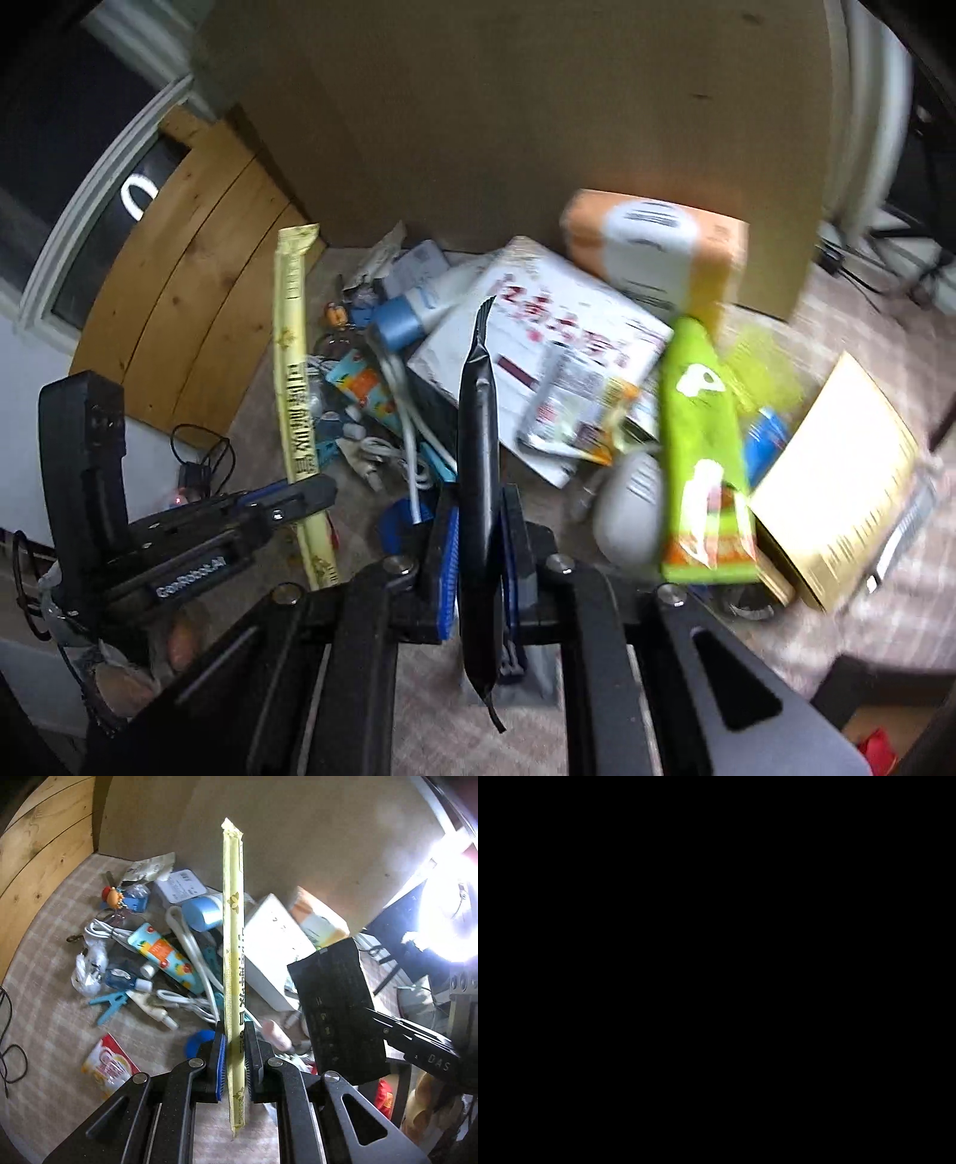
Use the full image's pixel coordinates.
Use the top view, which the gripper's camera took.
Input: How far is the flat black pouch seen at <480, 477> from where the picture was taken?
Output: Approximately 10.8 cm
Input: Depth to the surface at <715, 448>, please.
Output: Approximately 15.2 cm
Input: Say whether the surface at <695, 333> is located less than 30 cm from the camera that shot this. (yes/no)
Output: Yes
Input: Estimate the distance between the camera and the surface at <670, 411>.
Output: Approximately 17.3 cm
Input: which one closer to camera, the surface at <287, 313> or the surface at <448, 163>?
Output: The surface at <287, 313>
